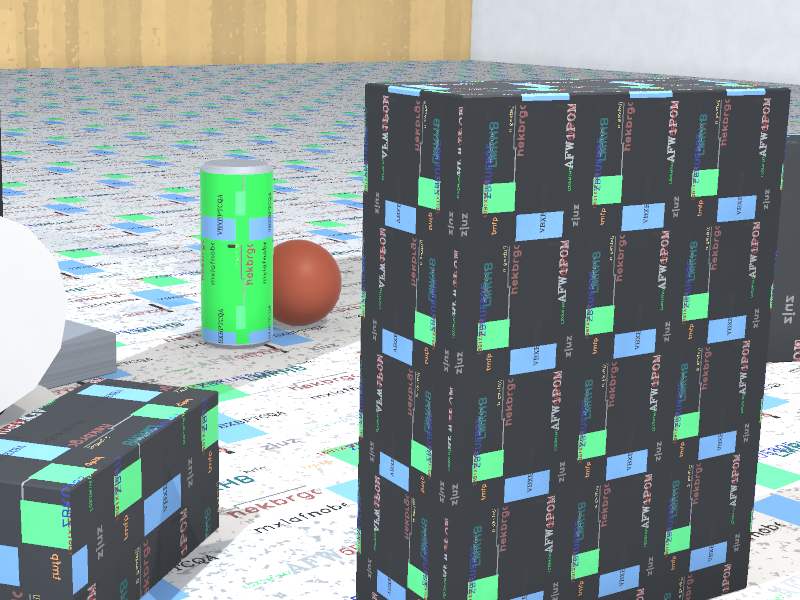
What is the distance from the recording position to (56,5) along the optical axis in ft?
13.775

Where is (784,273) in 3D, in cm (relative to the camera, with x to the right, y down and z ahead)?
(27.7, -1.9, 96.3)

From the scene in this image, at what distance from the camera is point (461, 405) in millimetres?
491

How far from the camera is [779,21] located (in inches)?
171.52

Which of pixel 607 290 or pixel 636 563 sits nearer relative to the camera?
pixel 607 290

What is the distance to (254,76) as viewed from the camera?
4.063m

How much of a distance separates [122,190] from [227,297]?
2.650ft

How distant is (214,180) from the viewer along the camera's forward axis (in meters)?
0.949

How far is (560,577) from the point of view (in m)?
0.536

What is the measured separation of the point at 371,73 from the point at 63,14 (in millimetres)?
994

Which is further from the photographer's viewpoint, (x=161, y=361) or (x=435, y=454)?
(x=161, y=361)

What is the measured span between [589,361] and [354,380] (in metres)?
0.401

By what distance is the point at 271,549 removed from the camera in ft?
2.064

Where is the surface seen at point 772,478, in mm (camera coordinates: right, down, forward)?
(206, 99, 740)

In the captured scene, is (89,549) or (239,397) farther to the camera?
(239,397)

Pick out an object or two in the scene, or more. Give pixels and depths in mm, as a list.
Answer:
- can (236, 253): 958 mm
- ball (304, 282): 1013 mm

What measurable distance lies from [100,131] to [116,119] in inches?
9.14

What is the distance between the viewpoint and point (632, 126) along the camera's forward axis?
19.99 inches
